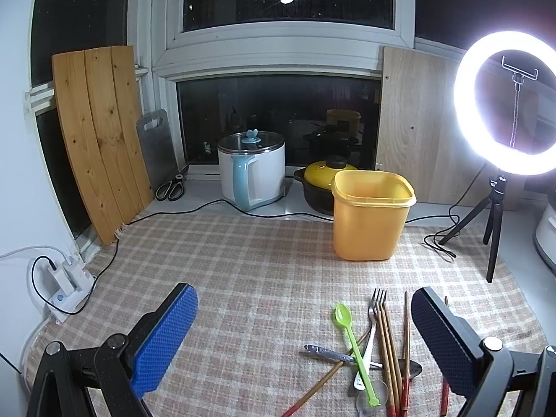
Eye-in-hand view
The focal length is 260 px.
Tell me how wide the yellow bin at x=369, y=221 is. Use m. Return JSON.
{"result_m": 0.128}

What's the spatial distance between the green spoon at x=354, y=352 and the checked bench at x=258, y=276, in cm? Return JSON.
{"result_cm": 21.3}

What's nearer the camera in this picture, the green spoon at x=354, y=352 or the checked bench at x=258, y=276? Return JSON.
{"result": "green spoon"}

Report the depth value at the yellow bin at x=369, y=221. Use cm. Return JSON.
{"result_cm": 41.8}

